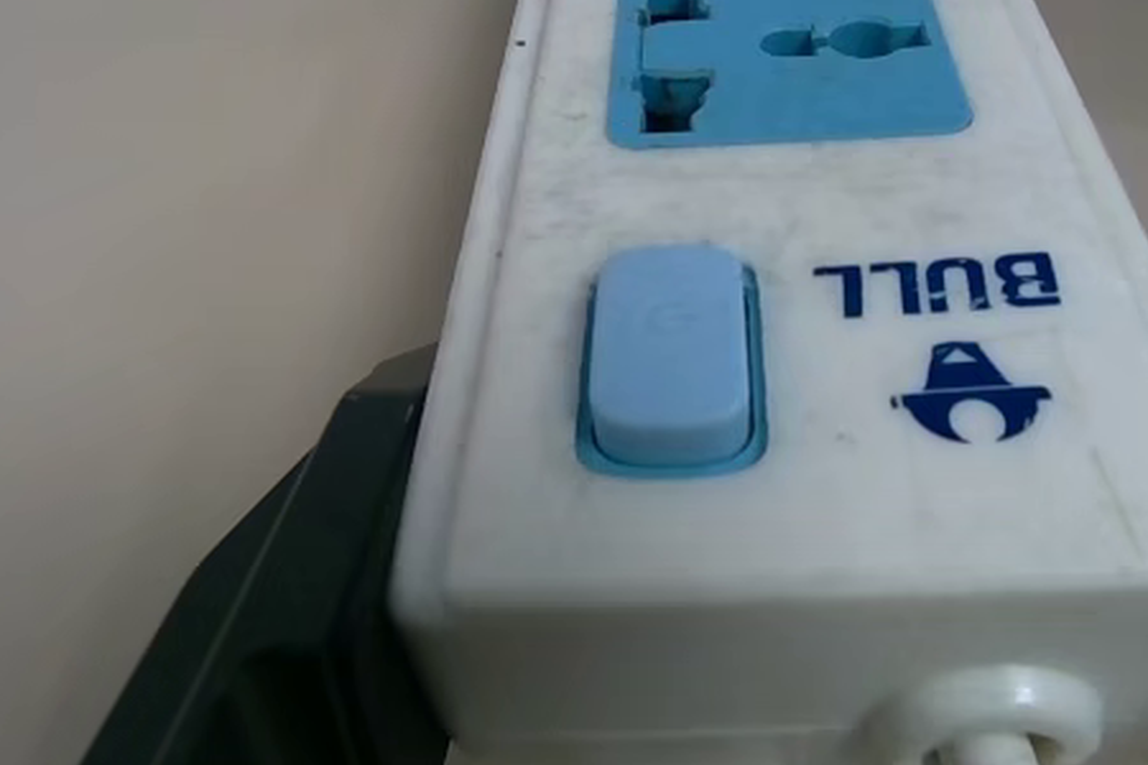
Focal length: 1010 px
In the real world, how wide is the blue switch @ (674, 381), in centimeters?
1.1 centimeters
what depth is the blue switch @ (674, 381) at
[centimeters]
6.7 centimeters
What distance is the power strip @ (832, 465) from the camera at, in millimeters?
65 millimeters
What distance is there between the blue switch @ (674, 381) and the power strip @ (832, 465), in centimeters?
1.2 centimeters
